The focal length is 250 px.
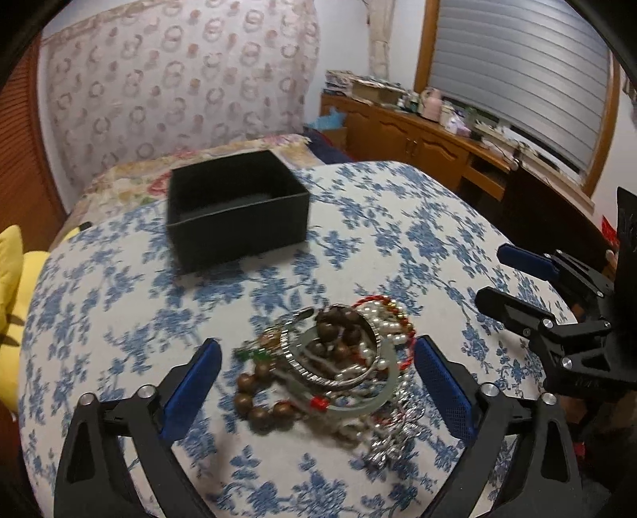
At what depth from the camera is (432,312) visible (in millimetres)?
201

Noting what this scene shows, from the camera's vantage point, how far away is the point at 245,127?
1.778 m

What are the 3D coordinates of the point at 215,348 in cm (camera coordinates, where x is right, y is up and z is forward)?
(-4.8, -3.6, 10.5)

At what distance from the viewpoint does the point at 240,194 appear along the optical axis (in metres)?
0.297

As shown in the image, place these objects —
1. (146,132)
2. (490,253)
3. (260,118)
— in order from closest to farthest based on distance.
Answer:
(490,253), (146,132), (260,118)

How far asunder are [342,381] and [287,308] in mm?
83

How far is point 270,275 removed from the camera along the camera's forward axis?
0.708 ft

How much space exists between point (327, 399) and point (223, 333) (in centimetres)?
9.3

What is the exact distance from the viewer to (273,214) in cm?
20.6

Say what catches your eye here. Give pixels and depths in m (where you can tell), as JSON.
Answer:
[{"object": "stiff bangle", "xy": [338, 354]}, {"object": "box", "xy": [237, 213], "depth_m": 0.187}]

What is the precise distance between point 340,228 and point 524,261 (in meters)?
0.194

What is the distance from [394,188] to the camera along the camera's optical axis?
0.358 metres

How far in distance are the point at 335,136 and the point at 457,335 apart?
190.1 cm

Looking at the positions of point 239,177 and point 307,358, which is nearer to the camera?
point 307,358

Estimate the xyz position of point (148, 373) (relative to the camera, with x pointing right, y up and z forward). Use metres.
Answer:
(-0.126, -0.076, 0.139)

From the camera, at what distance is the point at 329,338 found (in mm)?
150

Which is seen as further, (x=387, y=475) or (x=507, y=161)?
(x=507, y=161)

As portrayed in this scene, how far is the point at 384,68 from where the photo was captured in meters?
1.511
